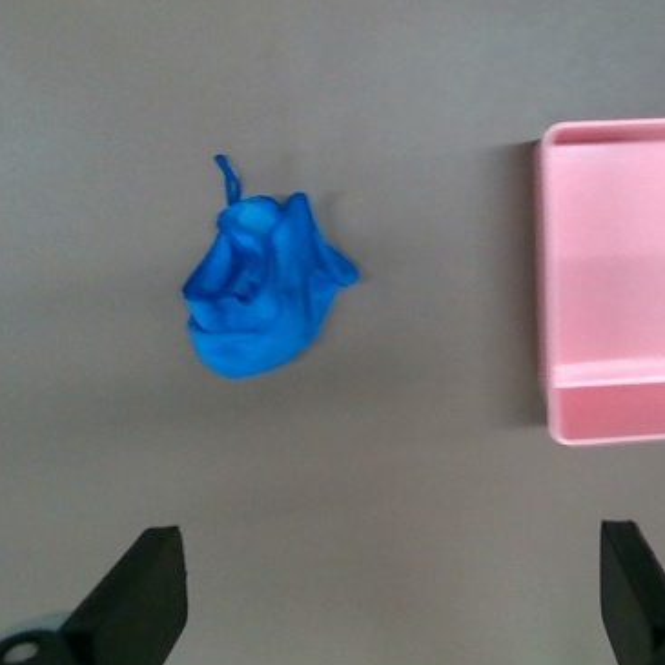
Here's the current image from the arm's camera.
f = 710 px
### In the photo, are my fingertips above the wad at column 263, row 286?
no

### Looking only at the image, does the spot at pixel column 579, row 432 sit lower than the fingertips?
no

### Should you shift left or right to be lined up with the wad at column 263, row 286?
left

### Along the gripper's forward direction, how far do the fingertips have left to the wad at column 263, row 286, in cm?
42.1

